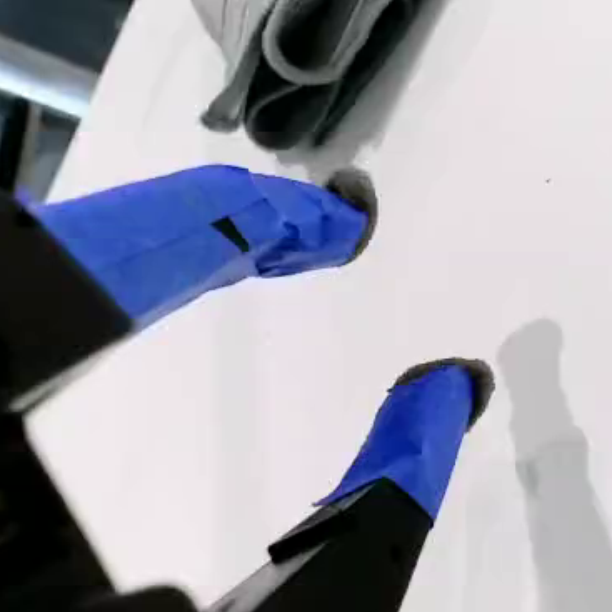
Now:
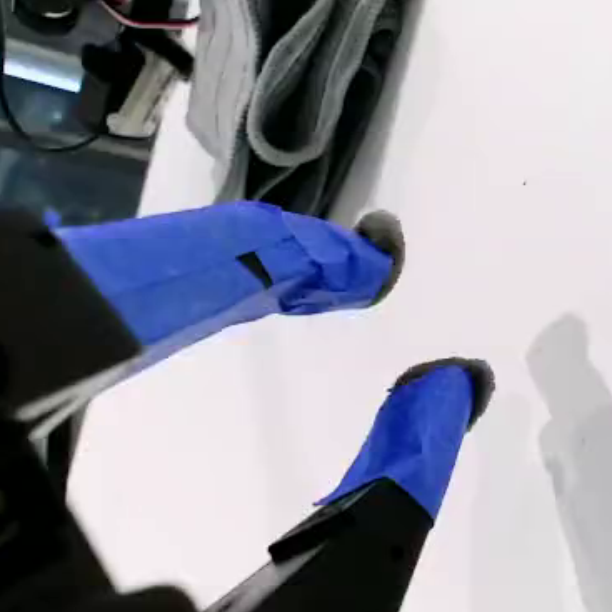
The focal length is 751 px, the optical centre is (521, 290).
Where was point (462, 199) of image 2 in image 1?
[477, 172]
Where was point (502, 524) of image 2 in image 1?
[455, 507]
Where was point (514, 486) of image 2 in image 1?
[474, 475]
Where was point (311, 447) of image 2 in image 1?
[268, 369]
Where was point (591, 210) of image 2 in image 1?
[610, 233]
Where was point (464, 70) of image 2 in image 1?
[505, 38]
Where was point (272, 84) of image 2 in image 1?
out of view
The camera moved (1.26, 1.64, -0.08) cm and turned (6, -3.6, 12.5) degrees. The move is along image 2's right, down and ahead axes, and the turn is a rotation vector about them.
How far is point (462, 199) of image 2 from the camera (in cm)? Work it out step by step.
Match in image 1: (477, 172)
Lens distortion: small
With the camera's turn undone = (477, 172) rotated by (-6, 3.6, -12.5) degrees = (508, 258)
Disparity in y = 258 - 199 = 59 px
Pixels from centre = 258 - 290 = -32 px
Depth = (focal length * move down - pixels from centre * move ahead) / disparity = (751 * 1.64 - (-32) * (-0.08)) / 59 = (1231.64 - 2.56) / 59 = 1229.08 / 59 = 20.8 cm
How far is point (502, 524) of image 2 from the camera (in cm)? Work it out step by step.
Match in image 1: (455, 507)
Lens distortion: small
With the camera's turn undone = (455, 507) rotated by (-6, 3.6, -12.5) degrees = (559, 599)
Disparity in y = 599 - 524 = 75 px
Pixels from centre = 599 - 290 = 309 px
Depth = (focal length * move down - pixels from centre * move ahead) / disparity = (751 * 1.64 - 309 * (-0.08)) / 75 = (1231.64 - (-24.72)) / 75 = 1256.36 / 75 = 16.8 cm
